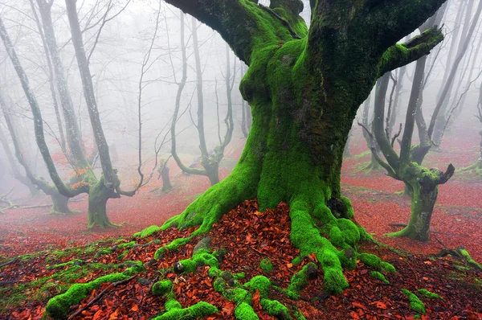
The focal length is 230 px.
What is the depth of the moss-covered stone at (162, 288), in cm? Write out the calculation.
Edge pixels: (151, 287), (173, 287)
True span ~ 23.8 cm
Apparent span = 173 - 151 = 22 px
Depth = focal length * true span / apparent span = 230 * 23.8 / 22 = 248.8 cm
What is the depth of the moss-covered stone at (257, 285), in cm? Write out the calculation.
Edge pixels: (244, 283), (269, 294)
True span ~ 31.2 cm
Apparent span = sqrt((269 - 244)**2 + (294 - 283)**2) = 27 px
Depth = focal length * true span / apparent span = 230 * 31.2 / 27 = 265.8 cm
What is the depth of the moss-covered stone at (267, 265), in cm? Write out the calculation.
Edge pixels: (261, 260), (271, 270)
True span ~ 20.1 cm
Apparent span = sqrt((271 - 261)**2 + (270 - 260)**2) = 14 px
Depth = focal length * true span / apparent span = 230 * 20.1 / 14 = 330.2 cm
